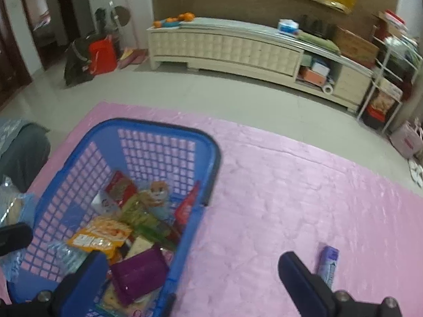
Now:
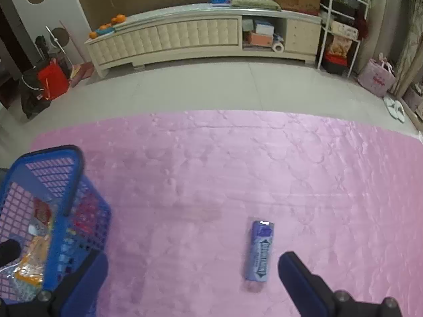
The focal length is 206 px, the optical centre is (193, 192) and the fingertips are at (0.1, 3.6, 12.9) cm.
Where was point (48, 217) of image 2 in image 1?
[126, 196]
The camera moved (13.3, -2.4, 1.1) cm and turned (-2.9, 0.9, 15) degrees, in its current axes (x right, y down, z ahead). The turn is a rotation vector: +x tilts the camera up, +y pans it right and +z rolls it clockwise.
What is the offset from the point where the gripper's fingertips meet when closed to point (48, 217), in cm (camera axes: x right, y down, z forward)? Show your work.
Same point in image 1: (126, 196)
Lens distortion: too large to triangulate
Depth by eye ≈ 25.4 cm
Right of the camera ≈ -22.0 cm
Down from the camera ≈ 3.7 cm
Offset = (right, down, depth) - fingertips = (-22.0, 3.7, 25.4) - (0.1, 3.6, 12.9) = (-22.1, 0.1, 12.5) cm
If I closed now, would that point be between the fingertips? no
